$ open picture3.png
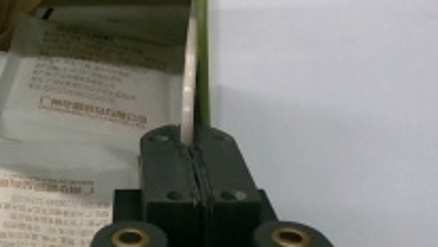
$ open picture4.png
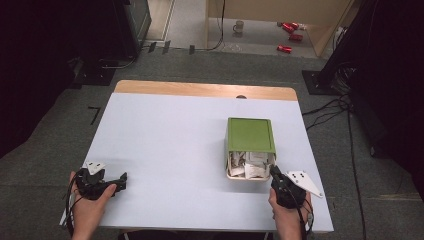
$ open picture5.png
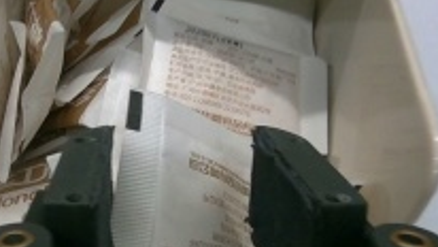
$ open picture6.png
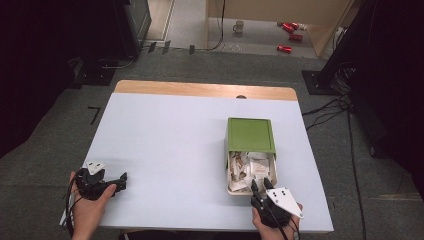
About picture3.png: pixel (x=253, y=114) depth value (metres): 0.26
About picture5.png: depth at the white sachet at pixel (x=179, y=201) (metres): 0.12
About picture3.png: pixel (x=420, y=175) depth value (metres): 0.23
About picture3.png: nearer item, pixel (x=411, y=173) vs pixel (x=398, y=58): pixel (x=411, y=173)
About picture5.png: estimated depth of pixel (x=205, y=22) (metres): 0.18
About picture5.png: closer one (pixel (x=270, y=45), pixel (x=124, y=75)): pixel (x=124, y=75)
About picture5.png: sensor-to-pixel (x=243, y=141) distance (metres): 0.14
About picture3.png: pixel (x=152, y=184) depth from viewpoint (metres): 0.08
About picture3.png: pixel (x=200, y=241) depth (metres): 0.08
